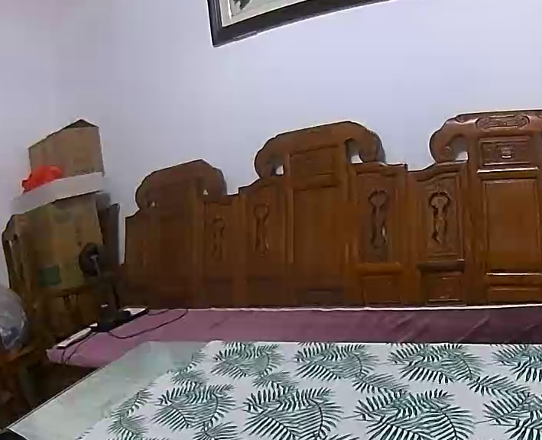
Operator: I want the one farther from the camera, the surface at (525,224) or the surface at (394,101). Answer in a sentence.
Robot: The surface at (394,101) is further away.
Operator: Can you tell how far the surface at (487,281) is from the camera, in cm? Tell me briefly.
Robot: Around 143 centimeters.
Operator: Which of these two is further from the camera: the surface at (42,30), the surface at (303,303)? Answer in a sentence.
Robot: I think the surface at (42,30).
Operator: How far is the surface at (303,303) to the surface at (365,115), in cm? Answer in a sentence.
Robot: My estimate is 75 centimeters.
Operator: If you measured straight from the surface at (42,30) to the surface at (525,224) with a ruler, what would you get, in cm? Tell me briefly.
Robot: Approximately 279 centimeters.
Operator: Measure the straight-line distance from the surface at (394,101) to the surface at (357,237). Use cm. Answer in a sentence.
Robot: It comes to 53 centimeters.
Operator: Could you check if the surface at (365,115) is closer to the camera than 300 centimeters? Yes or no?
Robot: yes
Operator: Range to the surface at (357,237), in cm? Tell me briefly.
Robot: 170 centimeters from the camera.
